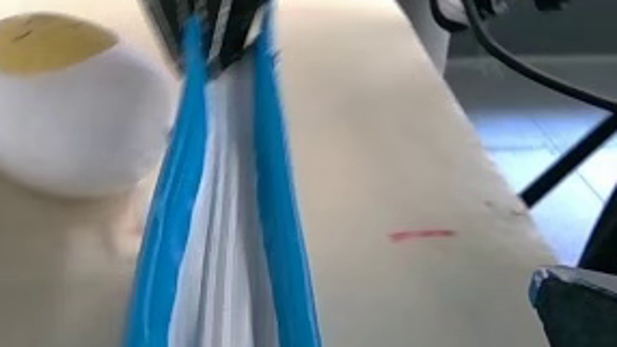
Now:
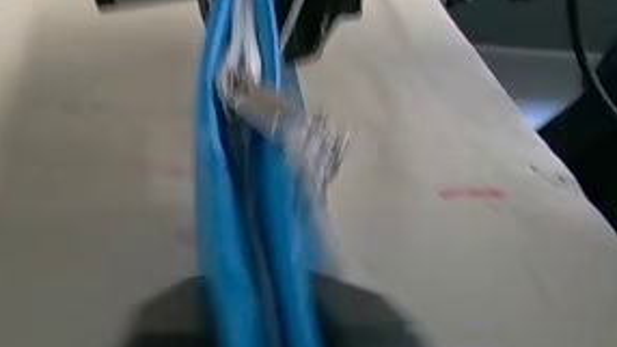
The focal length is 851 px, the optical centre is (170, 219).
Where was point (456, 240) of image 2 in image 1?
[399, 281]
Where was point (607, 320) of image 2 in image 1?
out of view
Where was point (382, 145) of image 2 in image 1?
[340, 191]
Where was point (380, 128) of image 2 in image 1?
[340, 174]
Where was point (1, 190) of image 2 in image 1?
out of view
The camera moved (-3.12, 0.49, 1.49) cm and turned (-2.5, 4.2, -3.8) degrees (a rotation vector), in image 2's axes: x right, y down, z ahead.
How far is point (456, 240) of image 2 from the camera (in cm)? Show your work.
Match in image 1: (399, 281)
Lens distortion: small
With the camera's turn undone = (399, 281) rotated by (2.5, -4.2, 3.8) degrees = (330, 256)
Shift in x = 330 - 456 = -126 px
Pixels from centre = 330 - 170 = 160 px
Depth = (focal length · move right - pixels from centre · move ahead) / shift = (851 · (-3.12) - 160 · 1.49) / (-126) = (-2655.12 - 238.4) / (-126) = -2893.52 / (-126) = 23.0 cm
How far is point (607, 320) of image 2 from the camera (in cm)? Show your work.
Match in image 1: out of view, so can't triangulate
Depth by eye ≈ 20.3 cm
